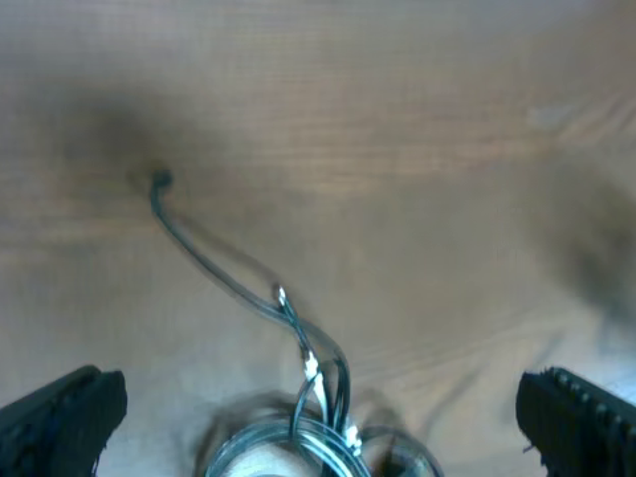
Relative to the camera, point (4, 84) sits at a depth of 30.3 cm.
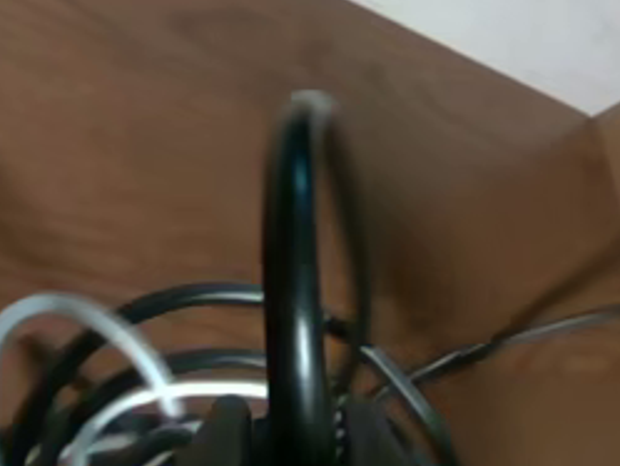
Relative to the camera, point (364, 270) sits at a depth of 59.4 cm.
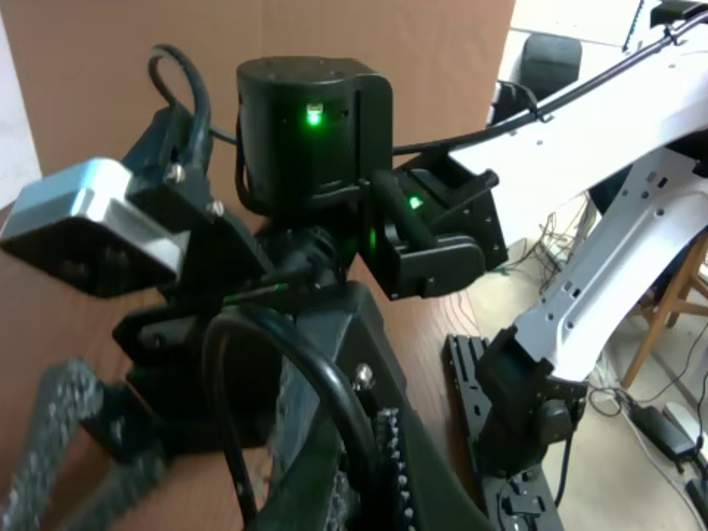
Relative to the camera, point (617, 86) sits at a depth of 29.2 cm.
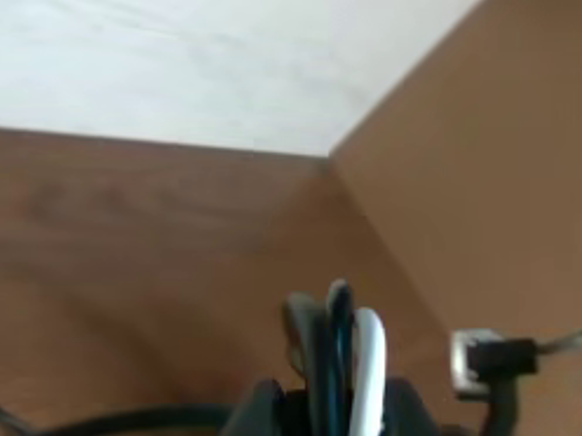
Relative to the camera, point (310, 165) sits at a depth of 109.8 cm.
